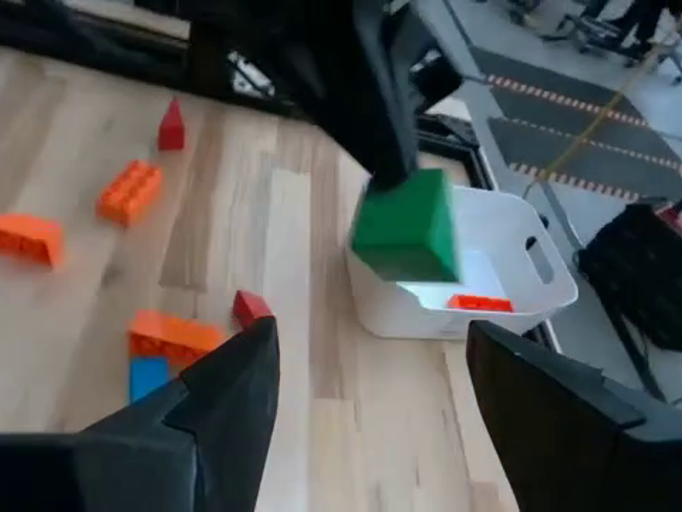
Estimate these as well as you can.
**Does hugging the left side of the frame give less or more clearance from the red block at (172, 132) than hugging the right side?**
less

**If the green block at (402, 242) is to end up where the red block at (172, 132) is now, must it go left or right in the camera view?**
left

